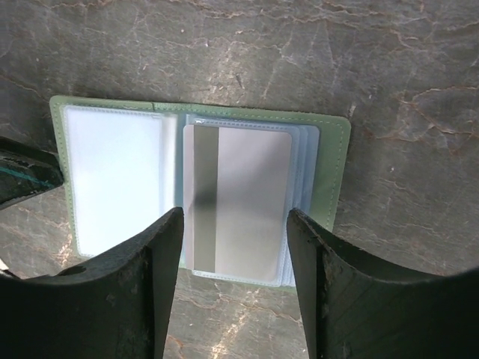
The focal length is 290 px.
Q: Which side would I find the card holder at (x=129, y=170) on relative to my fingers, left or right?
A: left
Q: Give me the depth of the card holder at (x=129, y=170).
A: 17.5 centimeters
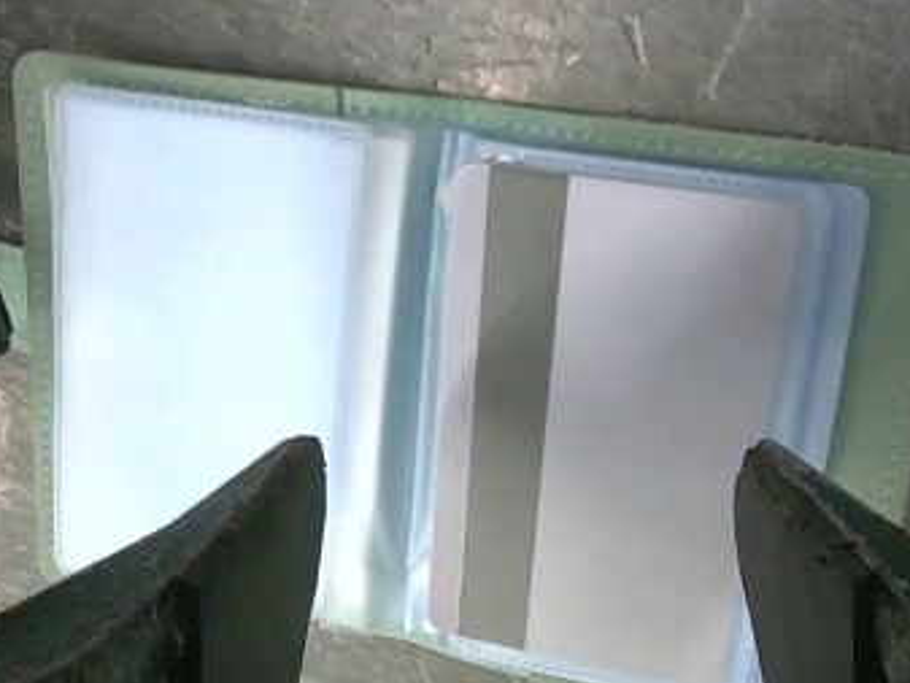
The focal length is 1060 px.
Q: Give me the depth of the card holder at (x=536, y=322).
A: 18.2 centimeters
